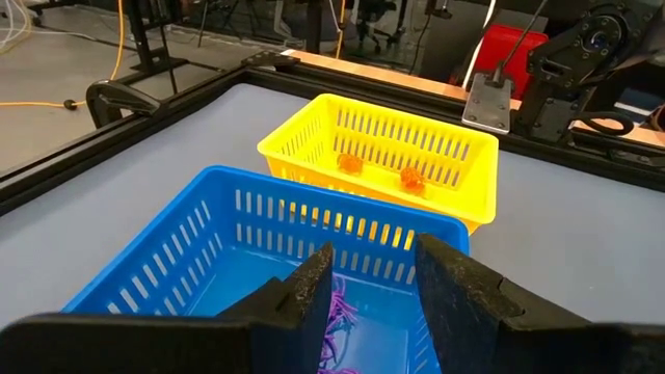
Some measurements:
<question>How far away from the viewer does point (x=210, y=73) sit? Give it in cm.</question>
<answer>260.3 cm.</answer>
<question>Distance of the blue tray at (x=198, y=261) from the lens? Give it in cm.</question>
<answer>19.2 cm.</answer>
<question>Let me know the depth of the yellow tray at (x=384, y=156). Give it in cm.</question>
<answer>30.3 cm.</answer>
